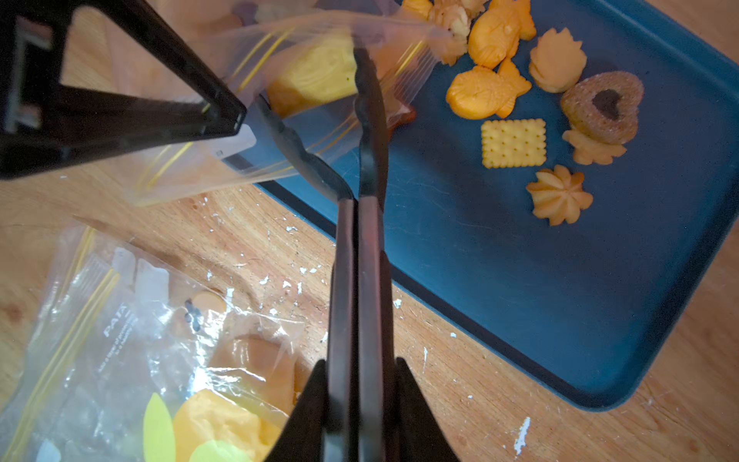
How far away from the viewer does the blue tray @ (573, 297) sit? About 20.4 centimeters.
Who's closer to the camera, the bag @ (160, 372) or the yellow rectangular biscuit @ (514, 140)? The bag.
